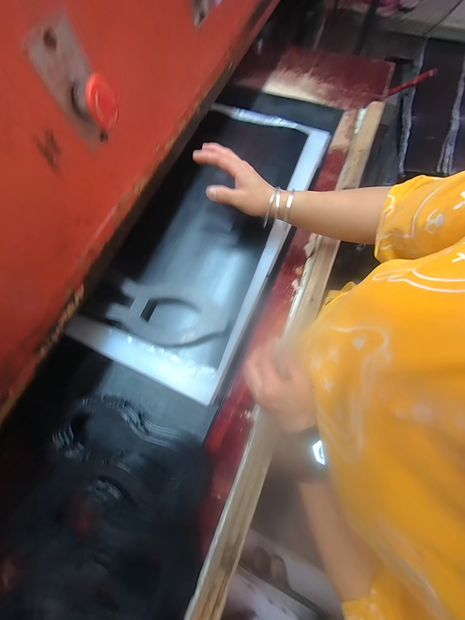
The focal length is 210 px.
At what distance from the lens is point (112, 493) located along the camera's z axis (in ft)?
0.918

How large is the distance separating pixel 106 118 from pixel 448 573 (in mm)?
459

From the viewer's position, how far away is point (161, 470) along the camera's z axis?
0.941 ft

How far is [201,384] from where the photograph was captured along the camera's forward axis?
0.301 metres

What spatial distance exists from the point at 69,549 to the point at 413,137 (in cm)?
148.4

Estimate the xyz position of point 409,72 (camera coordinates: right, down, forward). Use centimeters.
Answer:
(86.9, -116.4, 103.2)

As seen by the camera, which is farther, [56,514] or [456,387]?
[56,514]

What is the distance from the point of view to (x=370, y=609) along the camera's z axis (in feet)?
0.647

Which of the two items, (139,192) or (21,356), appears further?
(139,192)

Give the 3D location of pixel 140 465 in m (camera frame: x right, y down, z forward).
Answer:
(-0.126, 0.213, 0.282)

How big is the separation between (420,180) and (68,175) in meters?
0.426

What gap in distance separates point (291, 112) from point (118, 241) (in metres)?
0.591

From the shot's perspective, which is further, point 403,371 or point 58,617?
point 58,617

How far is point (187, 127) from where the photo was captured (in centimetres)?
37.8

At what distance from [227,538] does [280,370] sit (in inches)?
8.91

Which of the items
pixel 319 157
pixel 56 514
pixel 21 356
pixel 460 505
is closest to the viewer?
pixel 460 505

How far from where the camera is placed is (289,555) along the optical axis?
2.999 ft

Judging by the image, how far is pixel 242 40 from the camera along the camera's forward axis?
1.563 ft

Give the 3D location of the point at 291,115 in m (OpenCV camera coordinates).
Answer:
(0.154, -0.514, 0.552)

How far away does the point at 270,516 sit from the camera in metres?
1.018

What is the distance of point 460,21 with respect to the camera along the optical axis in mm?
1024

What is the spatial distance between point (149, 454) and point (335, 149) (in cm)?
73.9

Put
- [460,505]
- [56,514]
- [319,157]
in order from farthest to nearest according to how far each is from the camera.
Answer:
1. [319,157]
2. [56,514]
3. [460,505]
